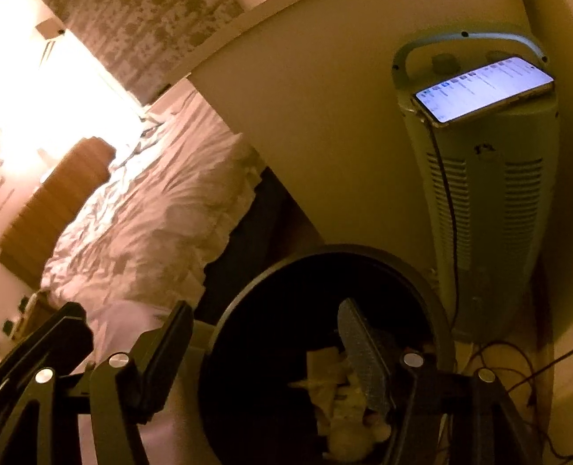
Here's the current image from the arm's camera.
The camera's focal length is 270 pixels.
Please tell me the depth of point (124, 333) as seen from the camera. about 30.9 centimetres
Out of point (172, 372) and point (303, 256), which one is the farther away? point (303, 256)
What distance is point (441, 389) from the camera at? about 6.4 centimetres
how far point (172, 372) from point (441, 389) about 9.2 centimetres
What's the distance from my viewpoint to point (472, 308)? about 41.2 centimetres
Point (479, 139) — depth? about 21.1 centimetres
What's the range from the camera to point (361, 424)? about 32.8 centimetres
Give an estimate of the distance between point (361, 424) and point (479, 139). about 40.3 centimetres
